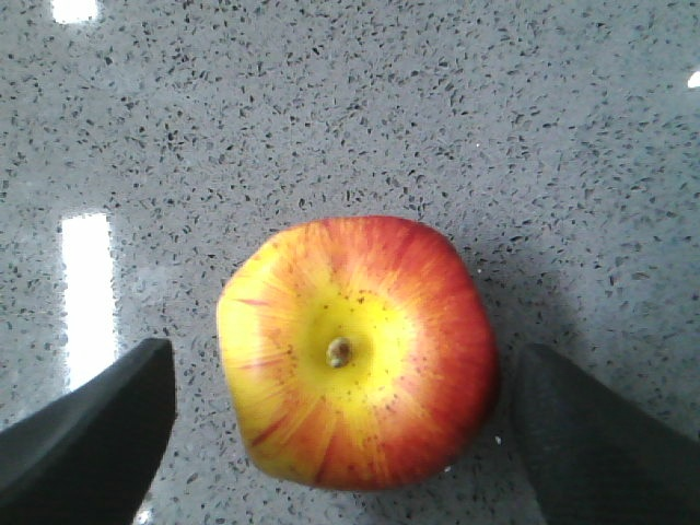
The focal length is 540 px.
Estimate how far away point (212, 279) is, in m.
0.188
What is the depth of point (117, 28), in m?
0.210
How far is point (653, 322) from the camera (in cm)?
17.4
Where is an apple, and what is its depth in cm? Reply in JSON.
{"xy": [358, 343], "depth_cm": 12.2}
